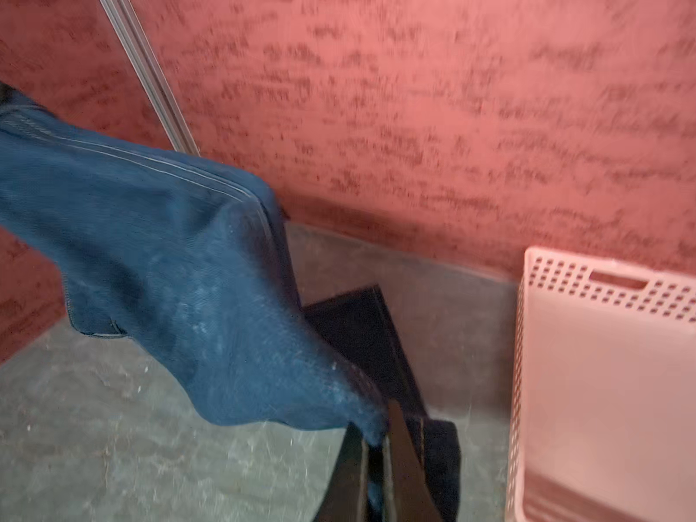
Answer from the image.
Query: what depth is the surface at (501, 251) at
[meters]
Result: Approx. 0.492 meters.
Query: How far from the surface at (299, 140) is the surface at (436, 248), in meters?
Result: Approx. 0.326 meters.
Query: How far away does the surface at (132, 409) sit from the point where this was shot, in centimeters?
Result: Approx. 43.6 centimeters.
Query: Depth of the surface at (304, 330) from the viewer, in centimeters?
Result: Approx. 11.6 centimeters.
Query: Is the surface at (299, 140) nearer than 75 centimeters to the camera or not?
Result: Yes.
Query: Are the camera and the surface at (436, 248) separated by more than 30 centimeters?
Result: Yes.
